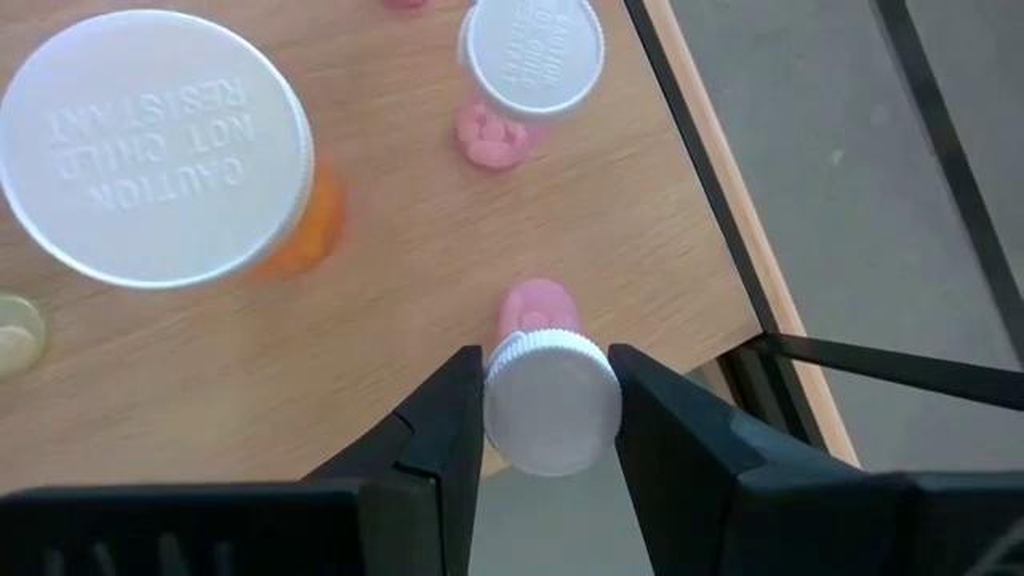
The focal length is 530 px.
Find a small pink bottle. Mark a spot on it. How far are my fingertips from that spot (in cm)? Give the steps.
Where the fingertips would meet: pixel (556, 375), depth ≈ 10.9 cm
Small pink bottle: pixel (538, 308), depth ≈ 14.9 cm
Forward = object depth - fingertip depth = 14.9 - 10.9 = 4.0 cm
Right of the fingertips ≈ -0.1 cm
Down from the fingertips ≈ -1.2 cm
Distance = sqrt(forward^2 + right^2 + down^2) = sqrt(4.0^2 + (-0.1)^2 + (-1.2)^2) = 4.2 cm
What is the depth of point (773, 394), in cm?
20.0
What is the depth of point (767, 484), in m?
0.058
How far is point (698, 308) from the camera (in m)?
0.165
